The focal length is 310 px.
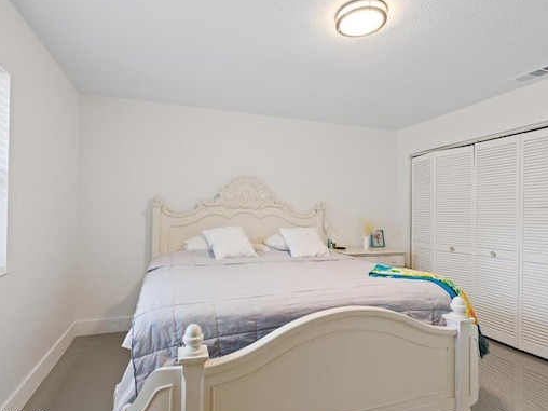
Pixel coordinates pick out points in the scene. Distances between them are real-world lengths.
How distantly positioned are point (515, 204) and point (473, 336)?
176cm

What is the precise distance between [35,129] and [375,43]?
234 centimetres

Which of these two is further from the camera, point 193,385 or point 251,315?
point 251,315

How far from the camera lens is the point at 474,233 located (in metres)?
3.26

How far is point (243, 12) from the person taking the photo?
1.81 metres

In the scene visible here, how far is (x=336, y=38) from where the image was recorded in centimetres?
205

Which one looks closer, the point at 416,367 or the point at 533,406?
the point at 416,367

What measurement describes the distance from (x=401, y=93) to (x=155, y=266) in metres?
2.72

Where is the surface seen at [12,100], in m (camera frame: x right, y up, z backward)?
(-1.48, 0.59, -1.77)

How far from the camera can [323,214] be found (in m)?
3.86

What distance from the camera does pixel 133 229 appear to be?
127 inches

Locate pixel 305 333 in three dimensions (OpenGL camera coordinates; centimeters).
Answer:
(15, -59, -143)

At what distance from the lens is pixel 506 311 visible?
291cm

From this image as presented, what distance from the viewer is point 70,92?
9.21 feet

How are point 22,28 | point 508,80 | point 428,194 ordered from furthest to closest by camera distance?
point 428,194
point 508,80
point 22,28

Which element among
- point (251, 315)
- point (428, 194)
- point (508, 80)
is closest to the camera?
point (251, 315)

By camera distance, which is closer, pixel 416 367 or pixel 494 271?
pixel 416 367

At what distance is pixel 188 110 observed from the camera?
3443 mm

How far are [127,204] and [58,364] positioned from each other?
58.5 inches

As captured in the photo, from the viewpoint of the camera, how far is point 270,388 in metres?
1.37

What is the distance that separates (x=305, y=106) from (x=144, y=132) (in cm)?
174

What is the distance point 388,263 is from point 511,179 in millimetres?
1518

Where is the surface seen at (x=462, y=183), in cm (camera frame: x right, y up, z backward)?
(204, 23, -340)
